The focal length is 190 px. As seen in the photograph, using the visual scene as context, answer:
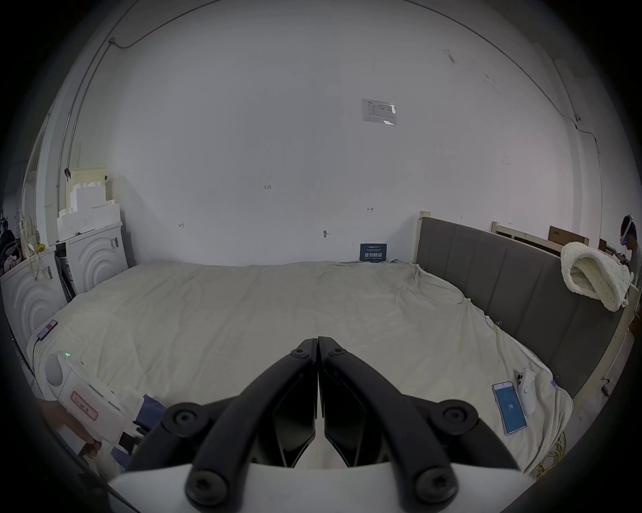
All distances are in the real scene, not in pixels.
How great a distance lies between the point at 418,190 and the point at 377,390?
1.28 meters

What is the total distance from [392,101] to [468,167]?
72.4cm

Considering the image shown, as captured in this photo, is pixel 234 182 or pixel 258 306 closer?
pixel 258 306

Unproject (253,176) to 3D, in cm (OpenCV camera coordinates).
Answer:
(-39.8, -47.6, 100.9)

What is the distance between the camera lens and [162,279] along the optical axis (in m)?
0.81

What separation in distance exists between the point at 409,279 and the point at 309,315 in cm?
52.5

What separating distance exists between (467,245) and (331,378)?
831mm

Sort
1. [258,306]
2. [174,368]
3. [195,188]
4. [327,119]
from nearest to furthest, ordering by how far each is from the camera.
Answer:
[174,368]
[258,306]
[327,119]
[195,188]

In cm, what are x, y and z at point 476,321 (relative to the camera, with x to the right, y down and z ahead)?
(51.5, 21.4, 47.0)

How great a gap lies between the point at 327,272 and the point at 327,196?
0.44m

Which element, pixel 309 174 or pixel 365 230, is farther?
pixel 365 230

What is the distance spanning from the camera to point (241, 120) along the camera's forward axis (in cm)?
89.3

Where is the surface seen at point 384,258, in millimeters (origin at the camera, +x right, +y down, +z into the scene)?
(411, 6, 1196)

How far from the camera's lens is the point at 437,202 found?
110.2 cm

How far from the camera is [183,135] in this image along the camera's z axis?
0.88 meters

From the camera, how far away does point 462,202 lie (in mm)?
1102

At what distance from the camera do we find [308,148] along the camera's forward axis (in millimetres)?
979

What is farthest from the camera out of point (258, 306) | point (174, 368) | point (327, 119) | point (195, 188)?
point (195, 188)

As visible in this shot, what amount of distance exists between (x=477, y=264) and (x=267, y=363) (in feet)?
2.59

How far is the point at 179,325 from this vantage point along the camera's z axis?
0.49 m

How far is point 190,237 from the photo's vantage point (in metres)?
1.09

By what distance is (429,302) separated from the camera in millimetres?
643

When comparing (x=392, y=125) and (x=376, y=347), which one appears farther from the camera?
(x=392, y=125)
